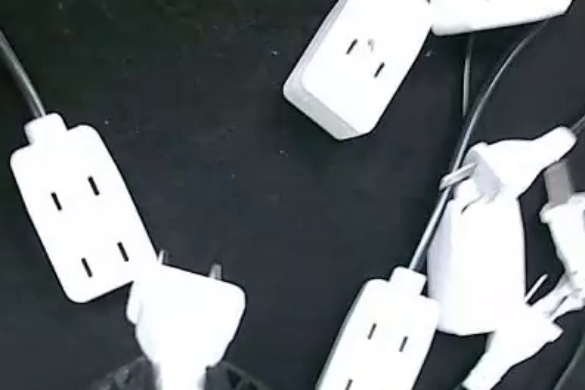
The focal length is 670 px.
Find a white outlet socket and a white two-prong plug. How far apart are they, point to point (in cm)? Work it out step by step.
White outlet socket: at (81, 225), depth ≈ 20.2 cm
White two-prong plug: at (185, 316), depth ≈ 13.8 cm
Gap across the image ≈ 4.4 cm
Depth gap = 20.2 - 13.8 = 6.4 cm
Distance = √(gap across the image² + depth gap²) = √(4.4² + 6.4²) = 7.8 cm
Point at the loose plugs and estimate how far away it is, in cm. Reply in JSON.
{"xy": [517, 340], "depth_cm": 26.0}
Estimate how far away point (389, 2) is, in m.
0.21
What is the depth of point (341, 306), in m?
0.25
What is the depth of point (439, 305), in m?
0.25
